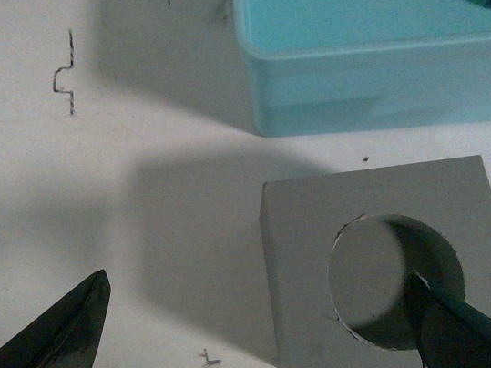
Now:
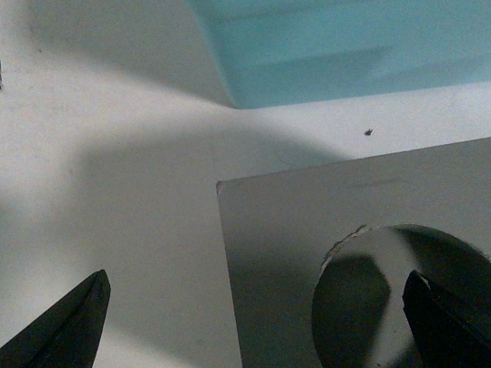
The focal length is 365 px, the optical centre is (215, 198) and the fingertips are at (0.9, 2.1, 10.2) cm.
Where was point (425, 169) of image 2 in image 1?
[405, 178]
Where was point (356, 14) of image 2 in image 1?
[362, 75]
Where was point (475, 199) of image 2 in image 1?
[440, 198]
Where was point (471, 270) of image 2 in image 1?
[434, 246]
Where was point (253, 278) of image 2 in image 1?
[287, 247]
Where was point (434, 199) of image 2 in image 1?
[412, 197]
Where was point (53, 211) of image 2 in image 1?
[111, 212]
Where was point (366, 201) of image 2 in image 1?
[365, 198]
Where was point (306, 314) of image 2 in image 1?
[324, 272]
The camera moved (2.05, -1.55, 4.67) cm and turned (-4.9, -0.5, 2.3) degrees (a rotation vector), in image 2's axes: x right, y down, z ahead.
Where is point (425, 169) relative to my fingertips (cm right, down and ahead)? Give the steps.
Match in image 1: (405, 178)
Lens distortion: small
With the camera's turn undone = (405, 178) rotated by (4.9, 0.5, -2.3) degrees = (409, 138)
Shift in y = 138 − 169 = -31 px
Pixels from centre = 138 − 198 = -60 px
Depth = (focal length × move down − pixels from centre × move ahead) ÷ shift = (365 × (-1.55) − (-60) × 4.67) ÷ (-31) = (-565.75 − (-280.2)) ÷ (-31) = -285.55 ÷ (-31) = 9.2 cm
Right of the camera = (x − centre x) × depth ÷ focal length = (425 − 215) × 9.2 ÷ 365 = 5.3 cm
Down from the camera = (y − centre y) × depth ÷ focal length = (169 − 198) × 9.2 ÷ 365 = -0.7 cm
Offset = (right, down, depth) − fingertips = (5.3, -0.7, 9.2) − (0.9, 2.1, 10.2) = (4.4, -2.8, -1.0) cm
Between the fingers? no
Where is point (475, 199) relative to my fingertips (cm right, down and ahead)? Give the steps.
Match in image 1: (440, 198)
Lens distortion: small
With the camera's turn undone = (440, 198) rotated by (4.9, 0.5, -2.3) degrees = (445, 157)
Shift in y = 157 − 199 = -42 px
Pixels from centre = 157 − 198 = -41 px
Depth = (focal length × move down − pixels from centre × move ahead) ÷ shift = (365 × (-1.55) − (-41) × 4.67) ÷ (-42) = (-565.75 − (-191.47)) ÷ (-42) = -374.28 ÷ (-42) = 8.9 cm
Right of the camera = (x − centre x) × depth ÷ focal length = (475 − 215) × 8.9 ÷ 365 = 6.3 cm
Down from the camera = (y − centre y) × depth ÷ focal length = (199 − 198) × 8.9 ÷ 365 = 0.0 cm
Offset = (right, down, depth) − fingertips = (6.3, 0.0, 8.9) − (0.9, 2.1, 10.2) = (5.4, -2.1, -1.3) cm
Between the fingers? no
